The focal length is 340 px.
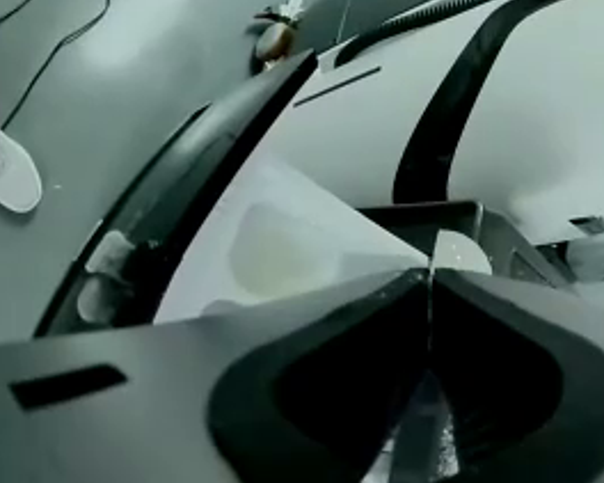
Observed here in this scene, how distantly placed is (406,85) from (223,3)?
0.842m

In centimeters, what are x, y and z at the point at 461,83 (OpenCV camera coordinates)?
(21.3, -21.1, 40.6)

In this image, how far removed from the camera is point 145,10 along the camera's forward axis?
881 mm

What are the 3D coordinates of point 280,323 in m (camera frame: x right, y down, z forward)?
(-0.005, 0.019, 0.089)

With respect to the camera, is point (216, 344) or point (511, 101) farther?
point (511, 101)

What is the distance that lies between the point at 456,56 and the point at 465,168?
0.555 ft

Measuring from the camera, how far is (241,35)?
1025mm

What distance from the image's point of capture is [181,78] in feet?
3.165

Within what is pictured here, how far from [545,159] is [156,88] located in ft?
3.216

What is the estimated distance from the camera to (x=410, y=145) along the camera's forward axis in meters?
0.478

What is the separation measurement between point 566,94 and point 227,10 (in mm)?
1065

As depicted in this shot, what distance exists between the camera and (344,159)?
579 millimetres

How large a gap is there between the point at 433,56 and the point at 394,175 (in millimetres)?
196

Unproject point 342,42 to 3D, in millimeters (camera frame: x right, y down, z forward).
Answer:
(58, -381, 604)

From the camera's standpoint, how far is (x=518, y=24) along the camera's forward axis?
335 millimetres

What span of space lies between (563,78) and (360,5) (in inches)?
18.92

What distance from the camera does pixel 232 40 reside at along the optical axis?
101.2 cm

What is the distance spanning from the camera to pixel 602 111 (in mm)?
274

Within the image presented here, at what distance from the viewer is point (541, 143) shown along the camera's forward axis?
13.62 inches
